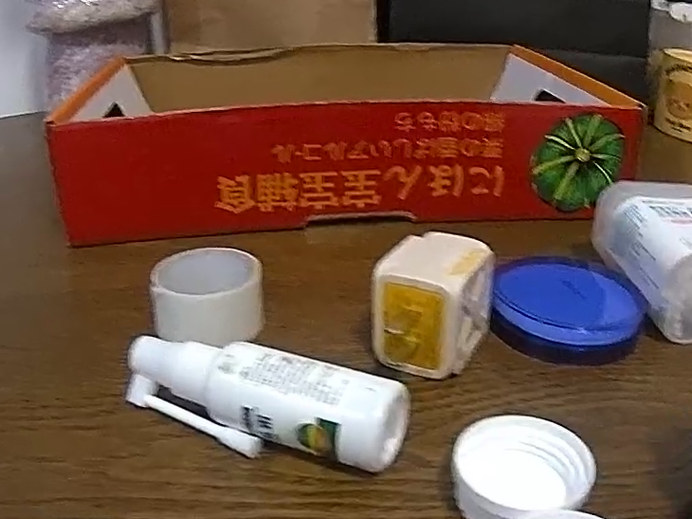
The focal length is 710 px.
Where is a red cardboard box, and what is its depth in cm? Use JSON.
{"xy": [341, 177], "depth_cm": 36.4}
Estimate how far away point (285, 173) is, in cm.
35.7
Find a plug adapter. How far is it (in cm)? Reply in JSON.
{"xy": [431, 305], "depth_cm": 24.3}
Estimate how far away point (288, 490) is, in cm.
21.2
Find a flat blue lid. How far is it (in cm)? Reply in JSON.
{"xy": [566, 310], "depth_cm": 27.6}
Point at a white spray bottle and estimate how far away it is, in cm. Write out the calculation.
Position in the image: (284, 402)
Edge pixels: (255, 438), (279, 350)
Apparent span = sqrt((279 - 255)**2 + (438 - 350)**2) = 91 px
Physical span ~ 2.8 cm
Distance = focal length * physical span / apparent span = 710 * 2.8 / 91 = 21.8 cm
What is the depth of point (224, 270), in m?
0.29
